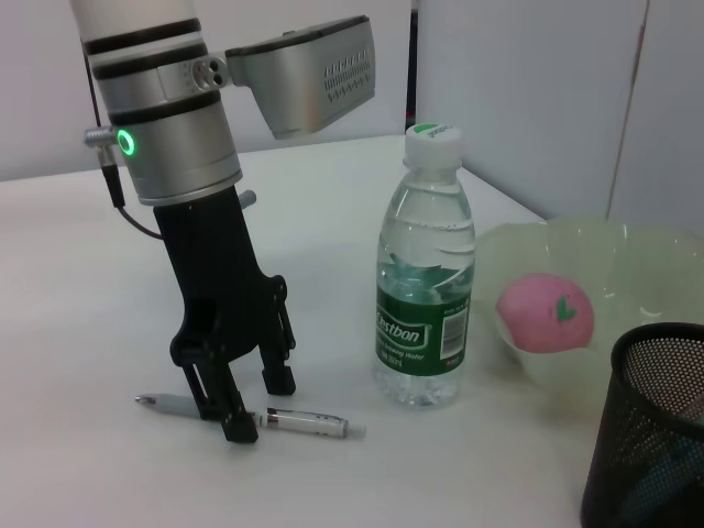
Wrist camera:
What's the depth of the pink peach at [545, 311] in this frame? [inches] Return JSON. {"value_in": 17.6}
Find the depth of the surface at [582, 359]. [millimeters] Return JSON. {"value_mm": 392}
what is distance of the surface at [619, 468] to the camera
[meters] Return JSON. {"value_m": 0.312}
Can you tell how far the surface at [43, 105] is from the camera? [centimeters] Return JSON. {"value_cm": 78.6}
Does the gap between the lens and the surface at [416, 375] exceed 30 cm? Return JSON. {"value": true}
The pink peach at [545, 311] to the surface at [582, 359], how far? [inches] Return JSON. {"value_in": 2.4}
